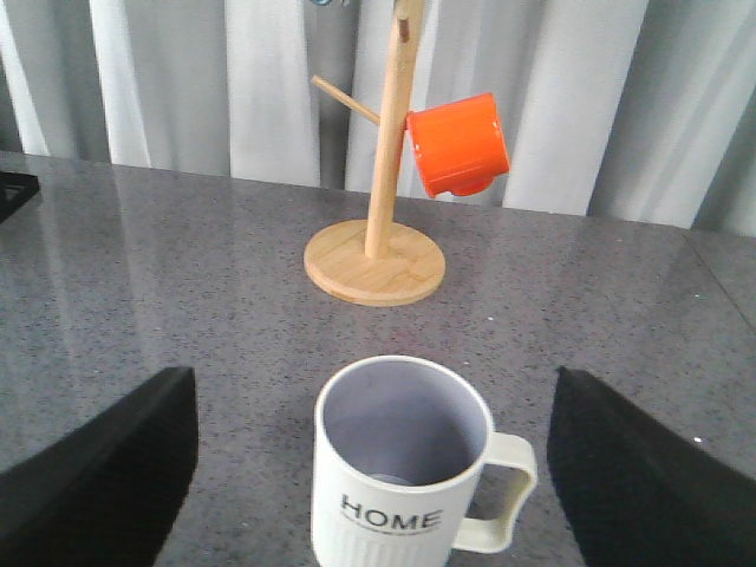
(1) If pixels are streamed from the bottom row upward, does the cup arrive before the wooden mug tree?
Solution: yes
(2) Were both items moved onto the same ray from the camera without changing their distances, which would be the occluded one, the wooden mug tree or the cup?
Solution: the wooden mug tree
